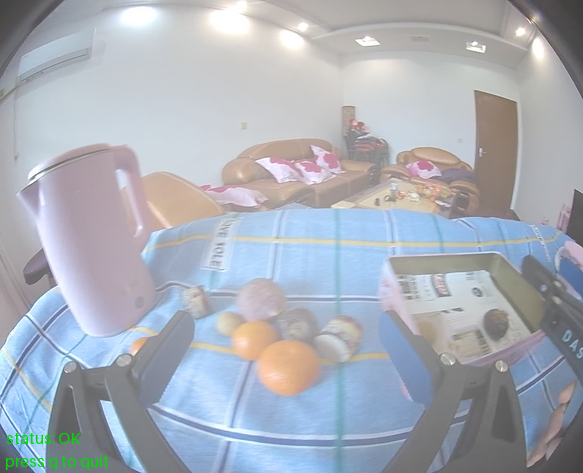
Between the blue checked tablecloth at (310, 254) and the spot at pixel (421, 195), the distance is 1.79 meters.
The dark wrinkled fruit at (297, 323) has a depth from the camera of 0.19 meters.
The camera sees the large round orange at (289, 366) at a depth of 0.14 meters.
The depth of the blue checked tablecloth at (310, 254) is 0.28 meters.
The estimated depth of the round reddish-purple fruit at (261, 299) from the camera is 0.20 meters.
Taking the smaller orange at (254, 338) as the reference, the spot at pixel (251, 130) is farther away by 2.24 meters.
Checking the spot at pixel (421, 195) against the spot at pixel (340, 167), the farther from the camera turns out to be the spot at pixel (340, 167).
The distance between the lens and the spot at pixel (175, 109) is 1.66 meters.
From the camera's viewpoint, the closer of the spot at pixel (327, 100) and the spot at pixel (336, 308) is the spot at pixel (336, 308).
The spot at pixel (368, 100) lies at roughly 3.34 meters from the camera.
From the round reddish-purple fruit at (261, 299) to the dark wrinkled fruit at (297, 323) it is 0.04 meters.
